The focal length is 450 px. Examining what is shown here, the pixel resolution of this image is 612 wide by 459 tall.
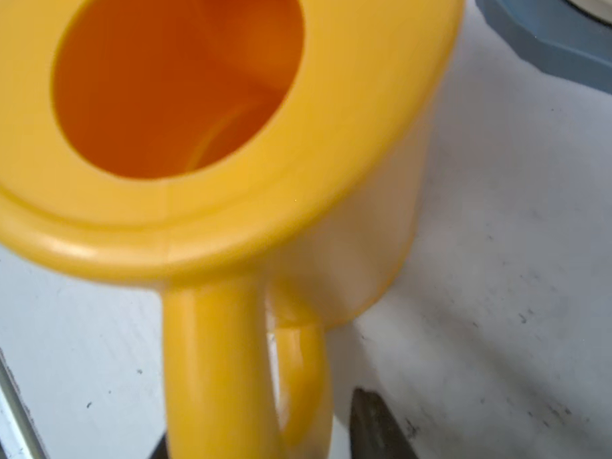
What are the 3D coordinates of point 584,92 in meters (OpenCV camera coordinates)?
(0.107, -0.050, 0.176)

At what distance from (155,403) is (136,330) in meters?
0.026

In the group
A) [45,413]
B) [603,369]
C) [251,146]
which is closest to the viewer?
[251,146]

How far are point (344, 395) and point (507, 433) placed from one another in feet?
0.165

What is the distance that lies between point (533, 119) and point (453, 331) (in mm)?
82

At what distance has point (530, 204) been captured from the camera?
0.170 meters

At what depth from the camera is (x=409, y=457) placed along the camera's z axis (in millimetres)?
83

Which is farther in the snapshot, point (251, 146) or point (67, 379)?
point (67, 379)

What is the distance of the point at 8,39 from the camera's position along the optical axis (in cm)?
6.4

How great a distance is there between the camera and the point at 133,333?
0.179 metres

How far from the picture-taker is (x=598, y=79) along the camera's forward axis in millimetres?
171

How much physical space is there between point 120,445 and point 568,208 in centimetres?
17.9

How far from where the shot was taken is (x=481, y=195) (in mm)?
172

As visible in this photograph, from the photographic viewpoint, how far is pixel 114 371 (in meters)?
0.176

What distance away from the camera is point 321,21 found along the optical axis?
0.190ft

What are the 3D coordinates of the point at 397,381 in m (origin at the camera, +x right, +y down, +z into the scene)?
(0.030, 0.046, 0.162)

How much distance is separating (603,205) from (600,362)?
0.049m

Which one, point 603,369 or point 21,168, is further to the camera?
point 603,369

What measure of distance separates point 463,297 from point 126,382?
0.127m

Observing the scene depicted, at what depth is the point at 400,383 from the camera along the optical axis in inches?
6.35

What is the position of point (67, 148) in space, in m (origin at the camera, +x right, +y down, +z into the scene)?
(-0.034, -0.011, 0.060)

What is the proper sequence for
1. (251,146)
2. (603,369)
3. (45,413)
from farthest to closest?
(45,413) → (603,369) → (251,146)
